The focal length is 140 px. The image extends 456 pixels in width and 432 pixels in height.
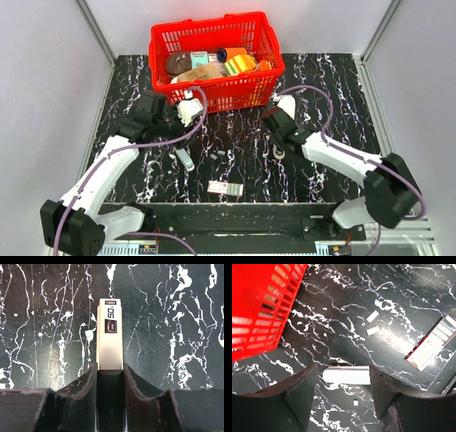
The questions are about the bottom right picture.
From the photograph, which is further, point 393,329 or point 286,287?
point 393,329

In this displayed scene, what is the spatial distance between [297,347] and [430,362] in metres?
0.301

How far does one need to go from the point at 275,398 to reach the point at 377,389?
0.259 feet

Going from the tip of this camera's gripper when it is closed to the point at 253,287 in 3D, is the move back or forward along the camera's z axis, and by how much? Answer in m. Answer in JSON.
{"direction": "forward", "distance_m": 0.037}

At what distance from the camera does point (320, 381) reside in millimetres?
323

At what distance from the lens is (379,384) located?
108 mm

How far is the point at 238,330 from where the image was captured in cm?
18.9

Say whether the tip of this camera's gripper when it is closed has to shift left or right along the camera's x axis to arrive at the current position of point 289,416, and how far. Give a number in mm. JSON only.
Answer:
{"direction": "left", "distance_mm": 29}

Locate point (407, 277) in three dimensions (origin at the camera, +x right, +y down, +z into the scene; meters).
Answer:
(0.135, -0.155, 0.291)

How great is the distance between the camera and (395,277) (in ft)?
0.964

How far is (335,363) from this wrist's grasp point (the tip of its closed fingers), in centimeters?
17.0

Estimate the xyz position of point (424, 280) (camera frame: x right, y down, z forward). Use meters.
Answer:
(0.172, -0.146, 0.288)

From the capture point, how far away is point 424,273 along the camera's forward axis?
0.287m

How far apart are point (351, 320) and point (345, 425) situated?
0.813 feet

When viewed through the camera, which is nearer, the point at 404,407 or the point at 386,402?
the point at 404,407

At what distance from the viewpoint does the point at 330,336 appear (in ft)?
1.036

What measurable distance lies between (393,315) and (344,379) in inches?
6.85

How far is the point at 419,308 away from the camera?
0.956 feet

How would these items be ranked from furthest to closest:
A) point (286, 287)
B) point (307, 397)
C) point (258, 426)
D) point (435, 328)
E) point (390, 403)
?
1. point (435, 328)
2. point (286, 287)
3. point (307, 397)
4. point (390, 403)
5. point (258, 426)

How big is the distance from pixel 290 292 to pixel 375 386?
0.848ft

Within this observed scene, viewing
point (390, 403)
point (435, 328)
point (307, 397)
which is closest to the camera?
point (390, 403)

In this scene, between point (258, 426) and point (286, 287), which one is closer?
point (258, 426)

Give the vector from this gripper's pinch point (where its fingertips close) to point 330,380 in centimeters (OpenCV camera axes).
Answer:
(-2.6, 4.5, 13.1)

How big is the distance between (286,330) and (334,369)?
6.01 inches

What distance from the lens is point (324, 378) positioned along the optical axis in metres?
0.285

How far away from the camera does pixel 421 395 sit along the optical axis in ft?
0.213

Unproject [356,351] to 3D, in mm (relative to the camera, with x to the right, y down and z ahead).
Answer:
(27, 5, 311)
